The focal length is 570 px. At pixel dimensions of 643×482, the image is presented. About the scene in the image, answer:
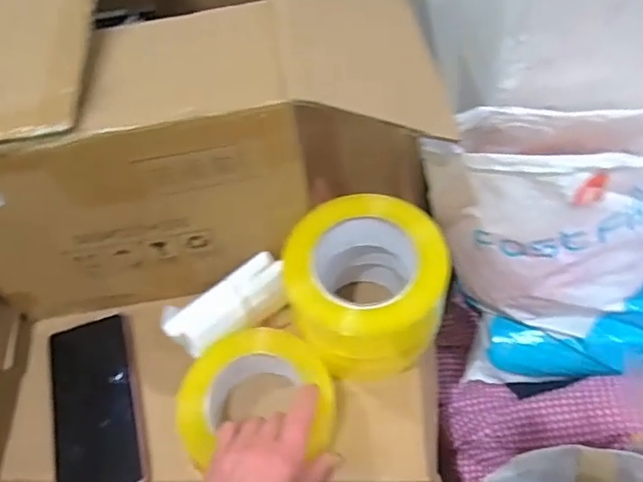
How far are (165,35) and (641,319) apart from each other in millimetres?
559

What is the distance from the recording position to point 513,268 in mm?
588

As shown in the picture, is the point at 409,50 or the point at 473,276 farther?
the point at 473,276

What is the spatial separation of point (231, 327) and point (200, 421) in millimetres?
82

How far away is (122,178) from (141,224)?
0.192 feet

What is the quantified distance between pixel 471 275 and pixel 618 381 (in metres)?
0.189

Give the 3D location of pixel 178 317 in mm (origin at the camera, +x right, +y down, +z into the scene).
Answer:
(-124, 66, 497)

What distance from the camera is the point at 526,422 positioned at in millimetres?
630

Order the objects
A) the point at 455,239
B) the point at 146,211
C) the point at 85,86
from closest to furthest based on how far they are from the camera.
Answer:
the point at 85,86 < the point at 146,211 < the point at 455,239

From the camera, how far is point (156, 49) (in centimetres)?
44.4

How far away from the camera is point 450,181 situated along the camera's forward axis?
56.9cm

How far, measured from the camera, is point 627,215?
529mm

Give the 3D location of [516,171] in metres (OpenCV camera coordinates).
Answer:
(0.172, -0.062, 0.505)

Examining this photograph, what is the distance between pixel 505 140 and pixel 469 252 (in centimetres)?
15.4

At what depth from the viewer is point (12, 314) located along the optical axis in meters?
0.550

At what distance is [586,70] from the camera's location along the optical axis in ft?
1.898

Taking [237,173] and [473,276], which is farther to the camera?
[473,276]

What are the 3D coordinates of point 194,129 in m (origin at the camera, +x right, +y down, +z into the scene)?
(-0.088, -0.078, 0.399)

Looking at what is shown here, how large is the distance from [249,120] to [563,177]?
0.270 m

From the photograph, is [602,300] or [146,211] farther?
[602,300]

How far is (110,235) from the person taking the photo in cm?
47.9

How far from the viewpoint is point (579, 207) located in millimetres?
520

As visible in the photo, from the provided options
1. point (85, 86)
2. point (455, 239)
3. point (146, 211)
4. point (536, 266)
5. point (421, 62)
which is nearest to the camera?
point (85, 86)
